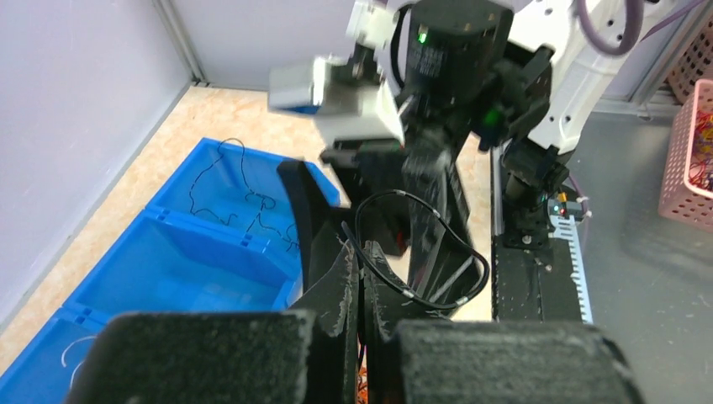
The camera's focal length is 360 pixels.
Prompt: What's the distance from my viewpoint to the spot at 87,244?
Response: Approximately 24.5 inches

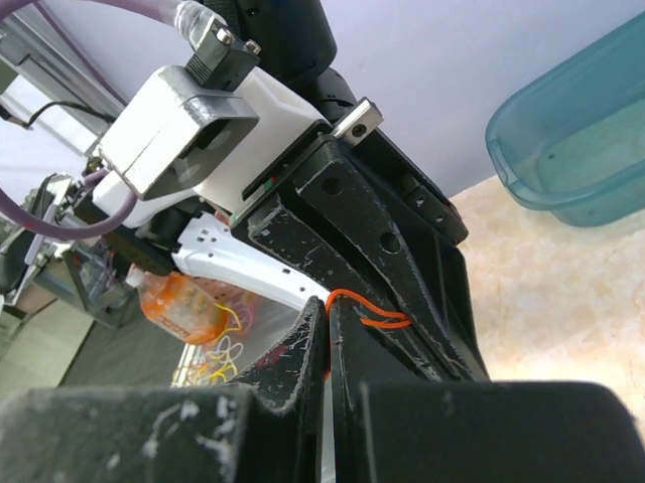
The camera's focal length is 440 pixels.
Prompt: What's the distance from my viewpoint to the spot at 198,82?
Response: Approximately 5.6 inches

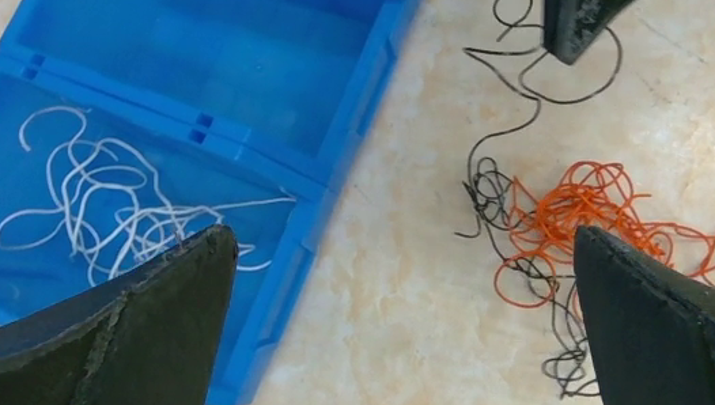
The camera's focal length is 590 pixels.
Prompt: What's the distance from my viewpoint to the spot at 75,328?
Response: Approximately 3.5 inches

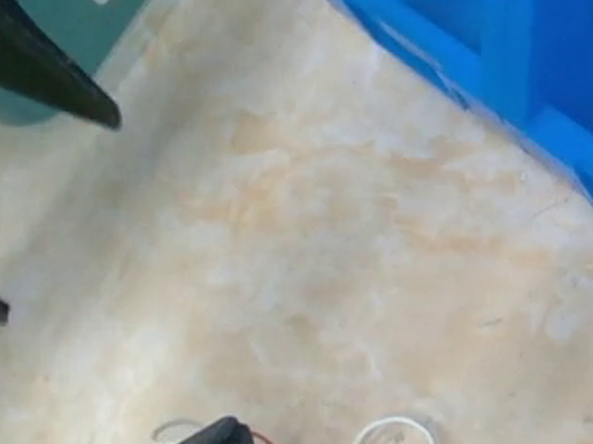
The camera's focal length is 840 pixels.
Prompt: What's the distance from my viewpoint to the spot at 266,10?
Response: Approximately 20.0 inches

